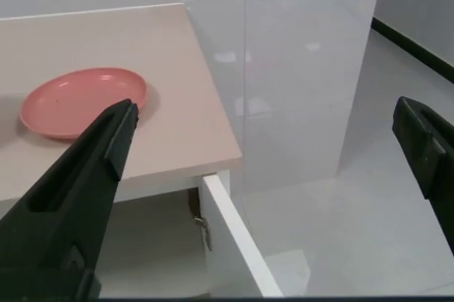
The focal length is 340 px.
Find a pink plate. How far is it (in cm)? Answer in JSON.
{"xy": [63, 106], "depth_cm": 47.5}
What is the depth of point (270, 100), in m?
1.14
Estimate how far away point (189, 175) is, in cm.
40.6
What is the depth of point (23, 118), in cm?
43.4
